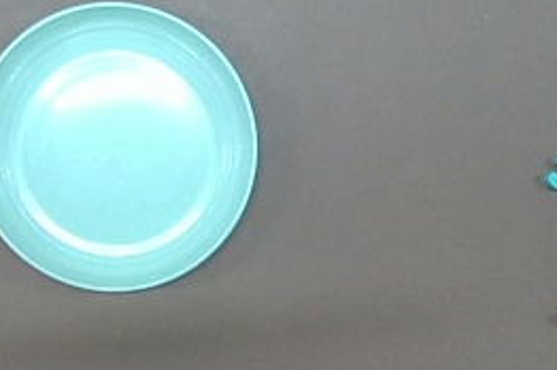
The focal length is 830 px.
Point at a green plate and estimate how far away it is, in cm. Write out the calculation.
Location: (113, 135)
Edges: (113, 3), (113, 290)
Size in pixels = 290 - 3 = 287 px
True size ~ 19.7 cm
Distance from the camera = focal length * true size / size in pixels = 830 * 19.7 / 287 = 57.0 cm
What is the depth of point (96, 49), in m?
0.574
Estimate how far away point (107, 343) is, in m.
0.611
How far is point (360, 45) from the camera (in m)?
0.582
